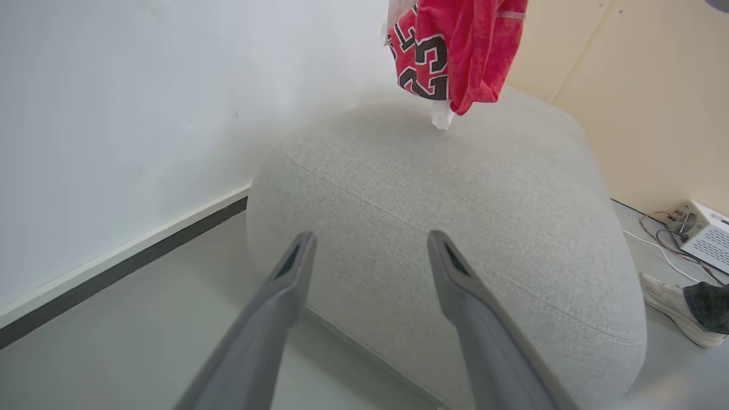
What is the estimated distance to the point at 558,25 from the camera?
1200 mm

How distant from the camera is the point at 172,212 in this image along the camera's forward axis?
0.56 meters

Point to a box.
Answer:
[707,233]

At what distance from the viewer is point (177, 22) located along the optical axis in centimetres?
39.7

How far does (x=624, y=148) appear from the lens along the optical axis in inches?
50.68

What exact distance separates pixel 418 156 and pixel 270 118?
42.9 centimetres

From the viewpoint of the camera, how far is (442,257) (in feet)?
0.30

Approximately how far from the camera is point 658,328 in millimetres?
784

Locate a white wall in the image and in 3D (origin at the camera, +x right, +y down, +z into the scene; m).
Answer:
(113, 113), at (-0.363, -0.149, 0.385)

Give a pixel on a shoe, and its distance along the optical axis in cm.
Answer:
(666, 302), 80.8 cm

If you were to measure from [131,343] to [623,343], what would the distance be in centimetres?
68.4

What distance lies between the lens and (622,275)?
0.33m

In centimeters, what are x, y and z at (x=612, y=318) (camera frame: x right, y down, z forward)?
(26.6, 11.0, 28.9)

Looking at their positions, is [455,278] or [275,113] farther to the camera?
[275,113]

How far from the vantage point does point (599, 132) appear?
130.9 cm

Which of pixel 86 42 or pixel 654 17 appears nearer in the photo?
pixel 86 42

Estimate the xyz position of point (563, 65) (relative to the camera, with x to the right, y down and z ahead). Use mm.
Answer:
(923, -706, 1260)

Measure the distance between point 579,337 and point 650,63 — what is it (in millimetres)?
1496

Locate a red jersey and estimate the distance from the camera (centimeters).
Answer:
(455, 52), 34.4 centimeters

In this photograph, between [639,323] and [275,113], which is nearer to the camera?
[639,323]

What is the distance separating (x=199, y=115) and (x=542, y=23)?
4.902ft
